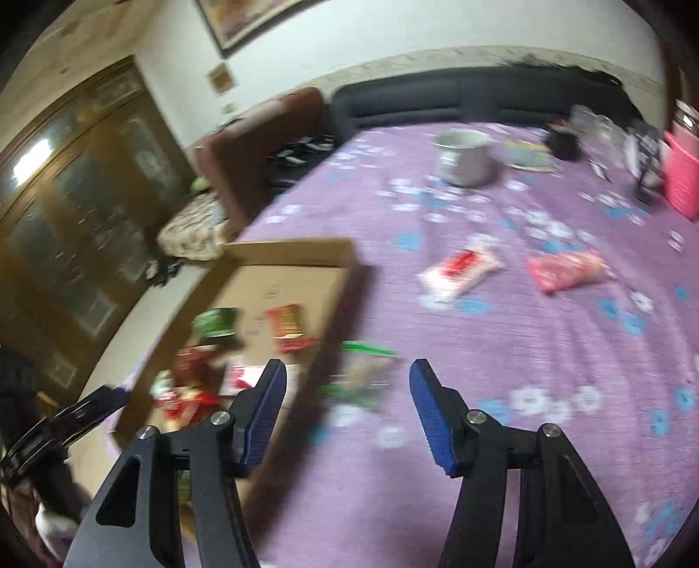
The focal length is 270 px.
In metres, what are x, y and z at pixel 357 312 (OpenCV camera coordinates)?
(0.009, 0.017, 0.246)

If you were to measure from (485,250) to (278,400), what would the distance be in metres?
0.222

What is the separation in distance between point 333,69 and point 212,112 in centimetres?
146.6

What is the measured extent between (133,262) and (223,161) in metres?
2.144

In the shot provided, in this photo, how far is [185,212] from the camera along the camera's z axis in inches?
87.45

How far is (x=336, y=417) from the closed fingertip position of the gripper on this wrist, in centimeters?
7.9

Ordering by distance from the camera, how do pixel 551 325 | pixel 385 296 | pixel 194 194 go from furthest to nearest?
pixel 194 194 > pixel 385 296 > pixel 551 325

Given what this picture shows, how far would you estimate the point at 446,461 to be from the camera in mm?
63

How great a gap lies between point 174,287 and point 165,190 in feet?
4.243

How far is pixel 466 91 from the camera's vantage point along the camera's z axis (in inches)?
37.27

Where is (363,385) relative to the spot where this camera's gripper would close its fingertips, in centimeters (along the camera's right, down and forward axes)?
(1.0, 2.9, 5.6)

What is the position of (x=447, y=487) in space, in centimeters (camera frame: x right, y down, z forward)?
(6.2, 12.1, 12.7)

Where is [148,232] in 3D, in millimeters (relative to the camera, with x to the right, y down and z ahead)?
(-2266, -702, 2378)

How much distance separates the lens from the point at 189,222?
1.913 m

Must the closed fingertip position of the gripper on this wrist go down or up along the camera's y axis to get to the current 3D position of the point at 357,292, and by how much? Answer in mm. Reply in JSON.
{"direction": "up", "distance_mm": 38}

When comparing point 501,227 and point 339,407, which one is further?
point 501,227

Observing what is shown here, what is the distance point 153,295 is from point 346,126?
240.7 centimetres

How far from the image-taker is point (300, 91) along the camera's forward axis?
138.3 cm

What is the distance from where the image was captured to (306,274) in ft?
0.993

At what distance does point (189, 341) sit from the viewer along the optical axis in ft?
0.965

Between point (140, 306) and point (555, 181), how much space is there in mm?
3193

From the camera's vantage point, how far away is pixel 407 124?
1.228 metres

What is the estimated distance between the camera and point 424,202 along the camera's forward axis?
1.057 feet

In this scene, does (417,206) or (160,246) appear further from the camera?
(160,246)

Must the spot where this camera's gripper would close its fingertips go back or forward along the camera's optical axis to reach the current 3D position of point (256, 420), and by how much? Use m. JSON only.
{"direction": "back", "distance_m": 0.052}

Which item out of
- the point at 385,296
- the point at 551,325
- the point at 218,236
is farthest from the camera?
the point at 218,236
